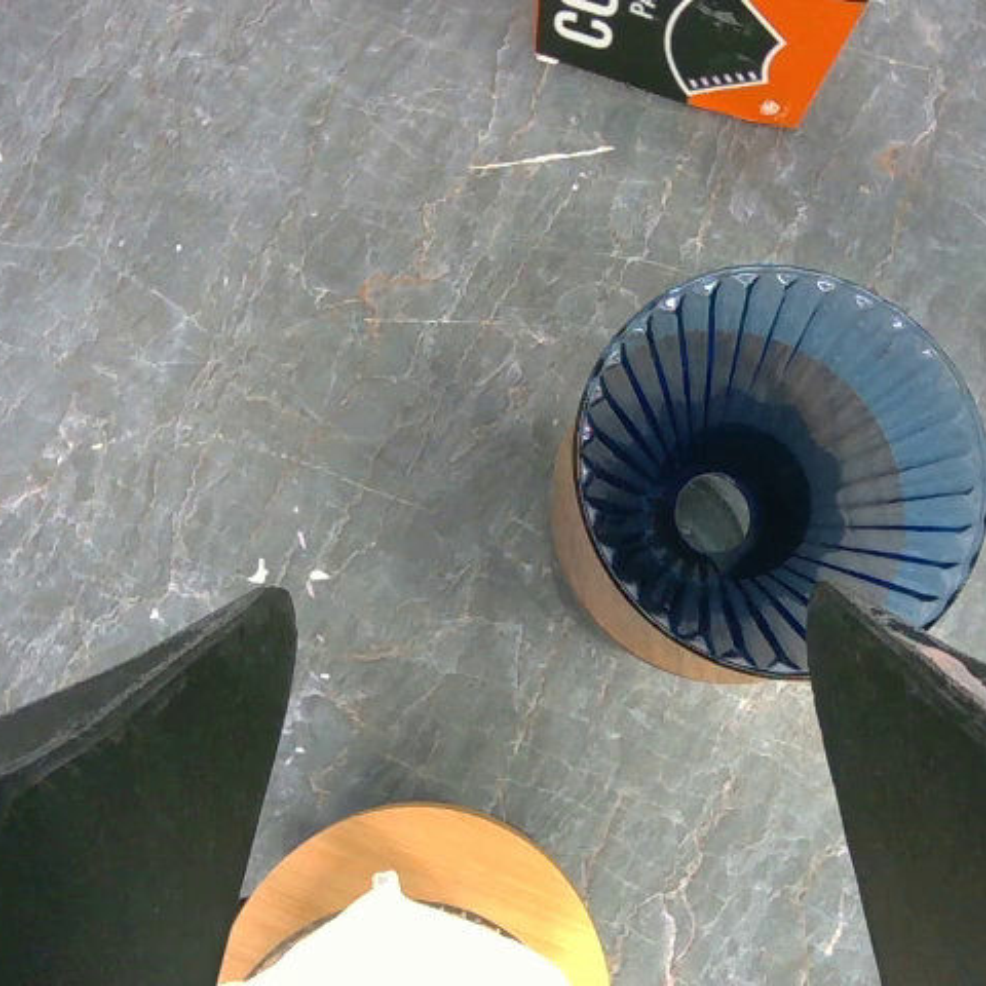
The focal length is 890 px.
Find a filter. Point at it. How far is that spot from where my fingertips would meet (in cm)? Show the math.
Where the fingertips would meet: at (546, 607), depth ≈ 14.9 cm
Filter: at (777, 457), depth ≈ 25.4 cm
Forward = object depth − fingertip depth = 25.4 − 14.9 = 10.5 cm
Right of the fingertips ≈ 6.5 cm
Down from the fingertips ≈ -3.0 cm
Straight-line distance = √(forward² + right² + down²) = √(10.5² + 6.5² + (-3.0)²) = 12.7 cm
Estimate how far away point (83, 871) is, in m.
0.082
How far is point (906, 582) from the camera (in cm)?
20.8
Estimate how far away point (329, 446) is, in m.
0.390
